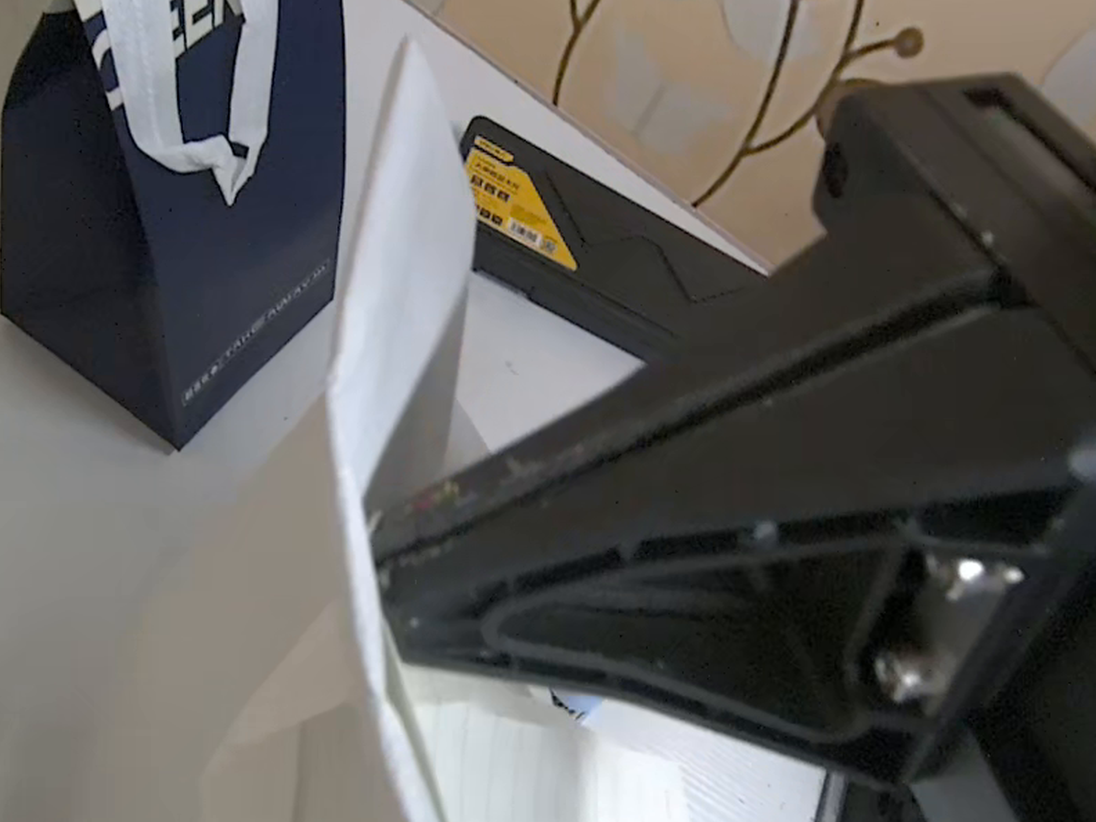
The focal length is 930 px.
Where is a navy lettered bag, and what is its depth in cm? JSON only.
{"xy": [176, 100], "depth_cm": 30.9}
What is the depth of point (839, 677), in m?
0.135
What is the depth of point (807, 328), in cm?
11.3
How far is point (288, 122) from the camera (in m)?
0.363
